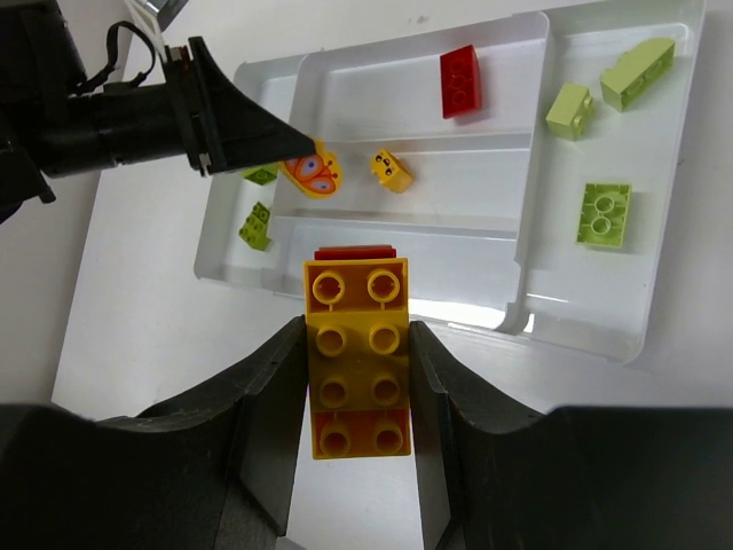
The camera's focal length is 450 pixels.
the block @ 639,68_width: 3cm
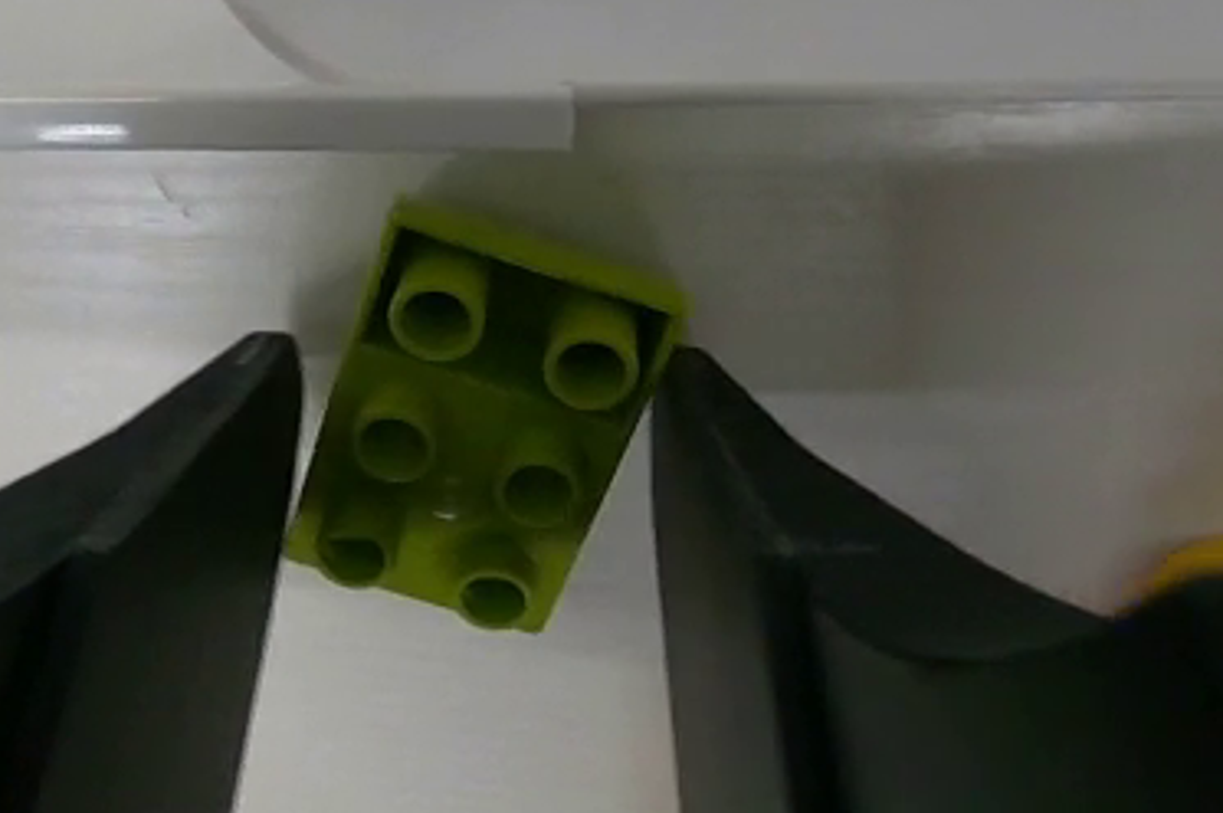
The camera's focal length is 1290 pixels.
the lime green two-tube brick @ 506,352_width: 3cm
